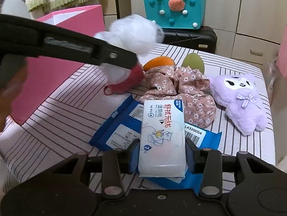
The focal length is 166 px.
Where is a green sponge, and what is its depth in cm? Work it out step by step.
Location: (193, 62)
Edge pixels: (184, 58), (204, 65)
Apparent span = sqrt((204 - 184)^2 + (65 - 58)^2) = 21 px
Real span: about 3.3 cm
Distance from the camera = focal length * real span / apparent span = 166 * 3.3 / 21 = 26.1 cm
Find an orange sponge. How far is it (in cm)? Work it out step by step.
Location: (158, 62)
Edge pixels: (143, 65), (173, 60)
Apparent span = sqrt((173 - 143)^2 + (65 - 60)^2) = 30 px
Real span: about 4.6 cm
Distance from the camera = focal length * real span / apparent span = 166 * 4.6 / 30 = 25.5 cm
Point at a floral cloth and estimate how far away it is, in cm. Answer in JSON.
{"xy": [181, 89], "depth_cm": 20.1}
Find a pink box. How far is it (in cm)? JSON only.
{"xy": [55, 75], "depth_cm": 24.4}
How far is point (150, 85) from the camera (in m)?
0.205
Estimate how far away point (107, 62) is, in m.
0.111
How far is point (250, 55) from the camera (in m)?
0.959
